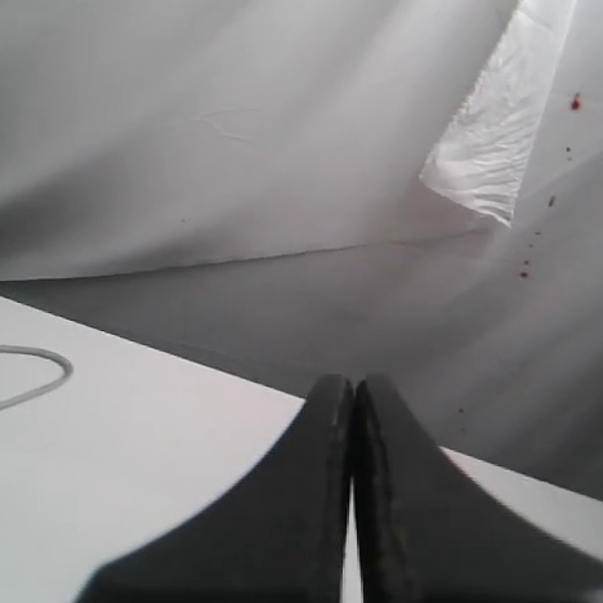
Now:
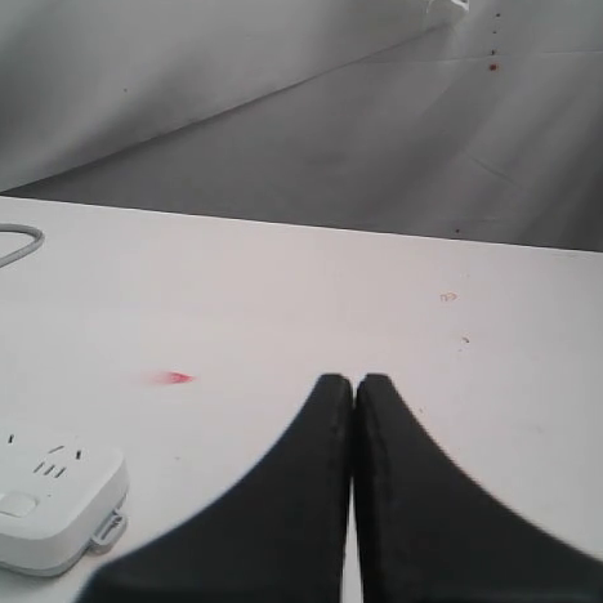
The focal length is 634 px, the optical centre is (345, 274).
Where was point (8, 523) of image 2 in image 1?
out of view
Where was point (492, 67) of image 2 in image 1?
[523, 275]
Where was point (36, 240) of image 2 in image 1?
[65, 374]
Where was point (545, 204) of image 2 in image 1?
[550, 409]
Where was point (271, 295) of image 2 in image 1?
hidden
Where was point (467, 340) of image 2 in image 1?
hidden
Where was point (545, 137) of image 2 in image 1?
[561, 348]
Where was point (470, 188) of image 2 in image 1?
[481, 377]
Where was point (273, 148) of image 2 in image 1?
[303, 298]
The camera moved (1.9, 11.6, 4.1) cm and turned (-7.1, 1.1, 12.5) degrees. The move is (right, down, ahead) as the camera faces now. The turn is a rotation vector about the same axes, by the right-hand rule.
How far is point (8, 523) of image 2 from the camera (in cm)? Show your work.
Match in image 1: out of view, so can't triangulate
Estimated depth ≈ 29.6 cm
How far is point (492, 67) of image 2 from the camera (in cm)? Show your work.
Match in image 1: (523, 275)
Lens distortion: small
Corrected for the turn = (523, 275) rotated by (7.1, -1.1, -12.5) degrees = (499, 159)
Parallax in y = 159 - 67 = 92 px
Pixels from centre = 159 - 274 = -115 px
Depth = (focal length · move down - pixels from centre · move ahead) / parallax = (634 · 11.6 - (-115) · 4.1) / 92 = (7354.4 - (-471.5)) / 92 = 7825.9 / 92 = 85.1 cm
